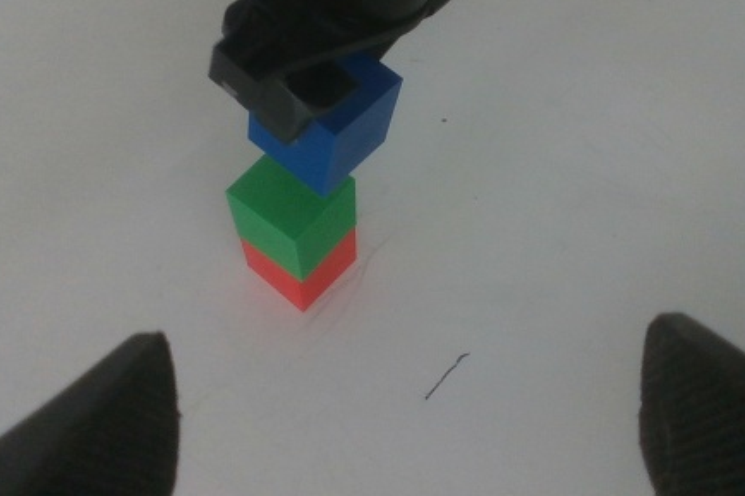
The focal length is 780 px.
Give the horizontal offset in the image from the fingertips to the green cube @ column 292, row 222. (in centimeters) left by 5.5
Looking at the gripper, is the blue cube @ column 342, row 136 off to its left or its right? left
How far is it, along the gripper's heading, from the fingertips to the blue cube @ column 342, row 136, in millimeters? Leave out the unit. 220
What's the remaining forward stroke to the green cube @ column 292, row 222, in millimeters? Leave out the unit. 276
